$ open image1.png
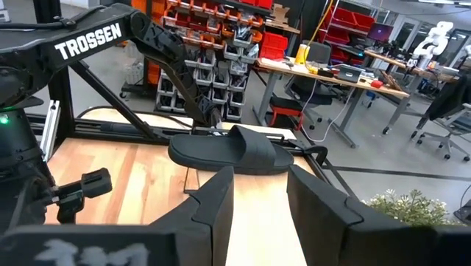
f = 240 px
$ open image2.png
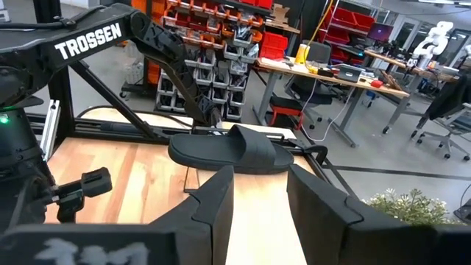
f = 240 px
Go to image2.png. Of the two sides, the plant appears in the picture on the right.
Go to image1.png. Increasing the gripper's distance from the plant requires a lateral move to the left.
